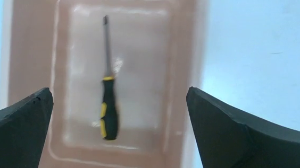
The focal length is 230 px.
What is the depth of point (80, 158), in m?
0.37
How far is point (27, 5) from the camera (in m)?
0.28
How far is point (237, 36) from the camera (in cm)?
35.7
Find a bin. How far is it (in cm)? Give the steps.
Position in the image: (11, 42)
Edges: (1, 68), (200, 77)
Size in pixels = √((200 − 1)² + (77 − 68)²) = 199 px
True size ≈ 22.5 cm
Distance from the camera = focal length × true size / size in pixels = 230 × 22.5 / 199 = 26.0 cm
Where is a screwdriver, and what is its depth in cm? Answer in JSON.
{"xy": [109, 106], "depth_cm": 38.5}
